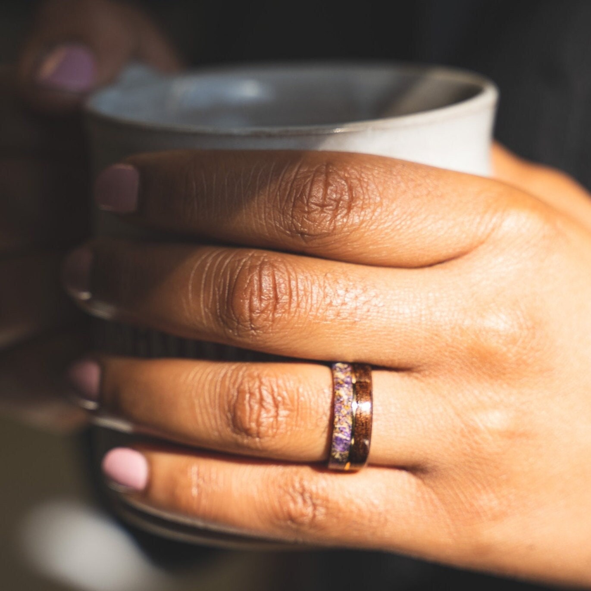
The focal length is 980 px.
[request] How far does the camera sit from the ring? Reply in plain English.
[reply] From where the picture was taken, the ring is about 19.6cm away.
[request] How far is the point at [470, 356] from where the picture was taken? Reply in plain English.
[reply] The point at [470, 356] appears at a camera distance of 19.9cm.
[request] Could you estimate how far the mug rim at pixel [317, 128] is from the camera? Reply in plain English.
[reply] The scene depth at the mug rim at pixel [317, 128] is 19.5cm.
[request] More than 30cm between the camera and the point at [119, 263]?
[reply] No.
